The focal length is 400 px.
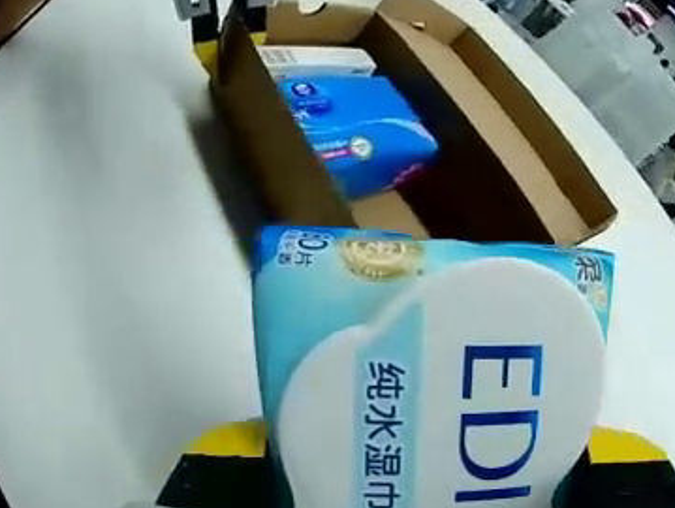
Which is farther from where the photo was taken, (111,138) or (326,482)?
(111,138)

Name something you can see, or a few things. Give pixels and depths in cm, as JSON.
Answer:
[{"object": "blue pack", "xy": [354, 113], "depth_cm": 28.9}]

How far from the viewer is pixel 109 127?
271mm

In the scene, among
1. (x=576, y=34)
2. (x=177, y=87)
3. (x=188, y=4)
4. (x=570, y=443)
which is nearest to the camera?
(x=570, y=443)

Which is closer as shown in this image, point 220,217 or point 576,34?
point 220,217

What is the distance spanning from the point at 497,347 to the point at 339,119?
9.41 inches

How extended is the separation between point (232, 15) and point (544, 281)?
0.302 meters

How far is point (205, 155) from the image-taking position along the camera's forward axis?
295mm

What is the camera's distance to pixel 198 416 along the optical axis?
204 mm

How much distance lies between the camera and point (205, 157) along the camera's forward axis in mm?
295

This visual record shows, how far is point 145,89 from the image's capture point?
30.2cm

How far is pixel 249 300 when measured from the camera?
0.833 ft

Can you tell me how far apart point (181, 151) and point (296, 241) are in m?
0.250

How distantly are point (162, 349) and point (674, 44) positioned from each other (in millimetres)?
5981

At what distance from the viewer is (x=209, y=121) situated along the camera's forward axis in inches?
12.35

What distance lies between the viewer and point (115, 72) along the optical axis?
29.8cm

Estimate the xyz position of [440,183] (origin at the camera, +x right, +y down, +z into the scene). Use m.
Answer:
(0.088, -0.061, 0.329)

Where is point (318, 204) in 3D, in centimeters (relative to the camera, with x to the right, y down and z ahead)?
(-1.1, -2.8, 22.3)
